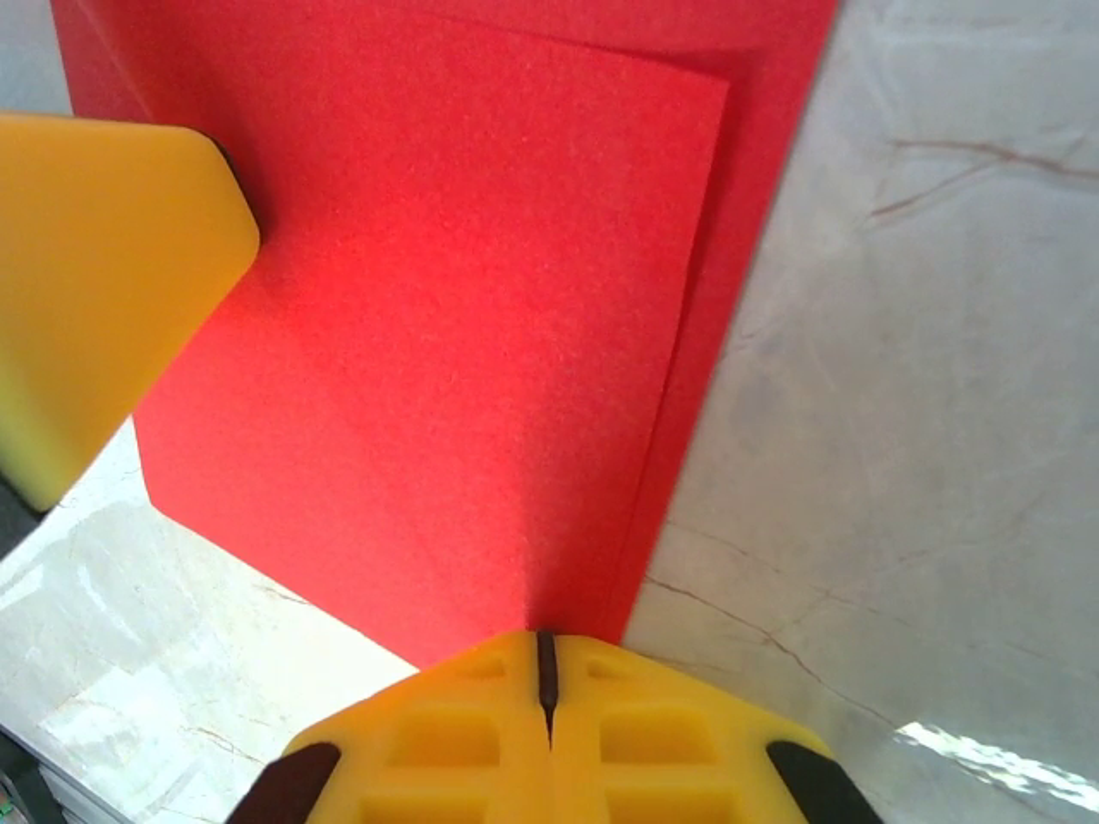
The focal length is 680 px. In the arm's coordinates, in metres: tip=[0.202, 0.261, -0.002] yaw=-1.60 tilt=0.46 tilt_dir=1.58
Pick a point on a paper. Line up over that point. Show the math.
Paper: at (449, 309)
Where the gripper would land: (552, 667)
Gap right in the picture ≈ -0.011 m
Gap up in the picture ≈ 0.050 m
Picture right, in the arm's axes = (cos(yaw), sin(yaw)) = (cos(-1.60), sin(-1.60)) = (-0.029, -1.000)
Picture up, in the arm's axes = (-sin(yaw), cos(yaw)) = (1.000, -0.029)
Move = gap right · picture right + gap up · picture up = -0.011 · (-0.029, -1.000) + 0.050 · (1.000, -0.029) = (0.050, 0.010) m
New position = tip + move = (0.202, 0.261) + (0.050, 0.010) = (0.252, 0.271) m
Length of the move = √(0.050² + 0.010²) = 0.051 m
Already lined up (within 0.02 m)? 0.051 ≥ 0.02, so no
